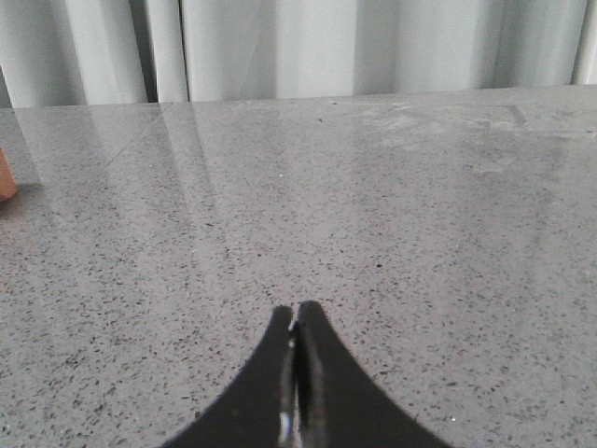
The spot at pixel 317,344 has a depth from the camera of 91 mm.
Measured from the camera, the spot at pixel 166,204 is 362 mm away.
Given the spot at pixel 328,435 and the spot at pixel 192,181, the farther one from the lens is the spot at pixel 192,181.
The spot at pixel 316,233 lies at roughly 312 mm from the camera.
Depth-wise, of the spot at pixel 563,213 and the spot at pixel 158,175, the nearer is the spot at pixel 563,213.
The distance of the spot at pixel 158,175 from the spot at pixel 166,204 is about 67 mm.
